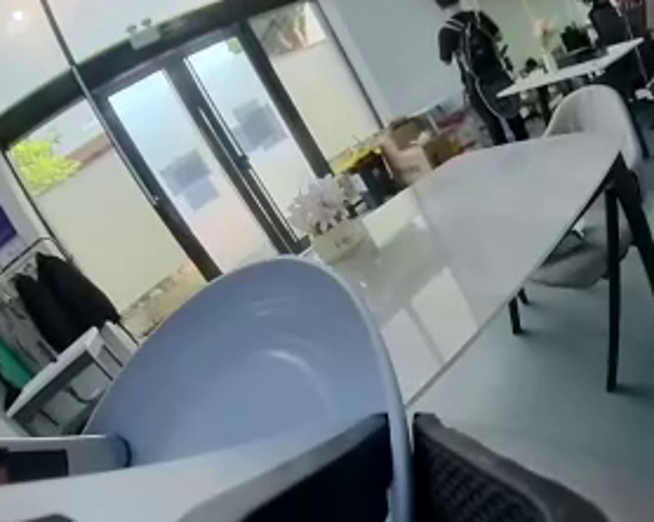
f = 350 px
Tell me the depth offset from pixel 177,24 to pixel 325,59. Reply in plain English. My estimate is 70 cm.
is pixel 516,398 nearer to camera compared to pixel 179,130 yes
Camera distance of pixel 163,285? Reply in plain English. That's 334 cm.
Checking: how far is pixel 125,243 from pixel 325,59? Reply in plain English. About 283 cm.
How far is pixel 565,8 from me, looking through this camera? Reply in plain English. Pixel 565,8 sits about 511 cm away.
